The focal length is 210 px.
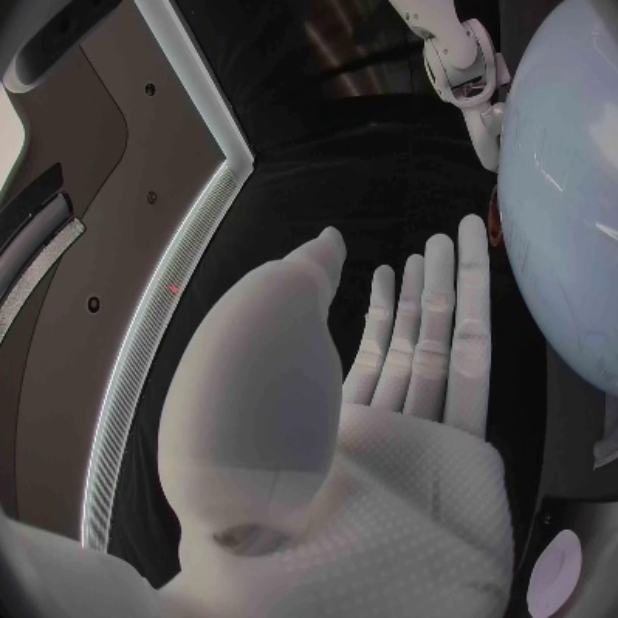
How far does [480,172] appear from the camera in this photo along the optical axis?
0.693 m

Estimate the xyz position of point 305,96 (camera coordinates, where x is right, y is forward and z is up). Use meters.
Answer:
(-0.035, 1.064, 1.071)

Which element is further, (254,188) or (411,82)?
(254,188)

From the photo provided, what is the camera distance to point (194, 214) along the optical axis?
1.223 m

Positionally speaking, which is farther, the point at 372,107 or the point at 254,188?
the point at 254,188

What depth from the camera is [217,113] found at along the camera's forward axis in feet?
3.727

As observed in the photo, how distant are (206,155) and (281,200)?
61.7 centimetres

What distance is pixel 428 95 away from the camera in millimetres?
818

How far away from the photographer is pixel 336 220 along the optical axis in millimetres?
939

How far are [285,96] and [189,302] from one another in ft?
3.976

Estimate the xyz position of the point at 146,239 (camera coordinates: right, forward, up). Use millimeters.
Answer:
(-955, 995, 314)

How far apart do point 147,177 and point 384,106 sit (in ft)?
4.713

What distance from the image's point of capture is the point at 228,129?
4.088 ft

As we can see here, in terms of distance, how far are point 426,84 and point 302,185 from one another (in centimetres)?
87.7

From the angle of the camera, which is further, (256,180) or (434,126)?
(256,180)

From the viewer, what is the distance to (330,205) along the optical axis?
1.002 m

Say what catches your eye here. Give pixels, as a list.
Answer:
- balloon (598,206)

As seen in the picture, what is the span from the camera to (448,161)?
78.7cm
